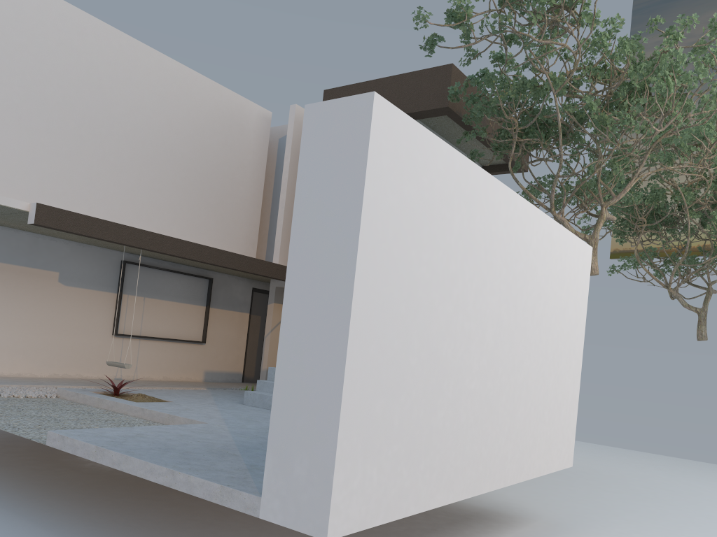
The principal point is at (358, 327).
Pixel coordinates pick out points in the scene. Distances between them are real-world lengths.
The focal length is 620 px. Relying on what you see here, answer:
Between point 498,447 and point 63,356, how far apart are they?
7.62 metres

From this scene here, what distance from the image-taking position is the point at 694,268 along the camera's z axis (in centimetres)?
1438

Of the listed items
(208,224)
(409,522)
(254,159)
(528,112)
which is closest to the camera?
(409,522)

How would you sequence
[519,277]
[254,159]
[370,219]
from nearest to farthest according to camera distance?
[370,219] < [519,277] < [254,159]

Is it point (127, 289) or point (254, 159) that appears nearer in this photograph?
point (127, 289)

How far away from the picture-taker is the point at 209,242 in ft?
39.5

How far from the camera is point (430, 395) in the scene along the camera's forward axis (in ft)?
13.0

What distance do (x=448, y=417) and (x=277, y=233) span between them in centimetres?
904

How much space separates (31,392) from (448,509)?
527cm

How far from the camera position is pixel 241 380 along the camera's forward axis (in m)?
13.0

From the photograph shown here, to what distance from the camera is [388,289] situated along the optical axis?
3487mm

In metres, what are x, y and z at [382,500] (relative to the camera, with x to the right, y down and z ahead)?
(0.14, 1.01, 3.57)

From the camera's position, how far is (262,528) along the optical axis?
5.37 meters

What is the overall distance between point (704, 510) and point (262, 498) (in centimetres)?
712

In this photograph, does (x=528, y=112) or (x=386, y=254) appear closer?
(x=386, y=254)

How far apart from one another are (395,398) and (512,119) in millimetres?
5827

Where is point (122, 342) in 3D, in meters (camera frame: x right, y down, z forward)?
(-4.07, 0.27, 10.66)

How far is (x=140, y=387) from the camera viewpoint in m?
9.76

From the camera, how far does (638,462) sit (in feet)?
40.2

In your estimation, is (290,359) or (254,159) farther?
(254,159)

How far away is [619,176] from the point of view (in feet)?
29.7

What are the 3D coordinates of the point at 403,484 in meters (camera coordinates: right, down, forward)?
(0.27, 0.96, 3.76)

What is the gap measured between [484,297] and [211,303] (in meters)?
8.58
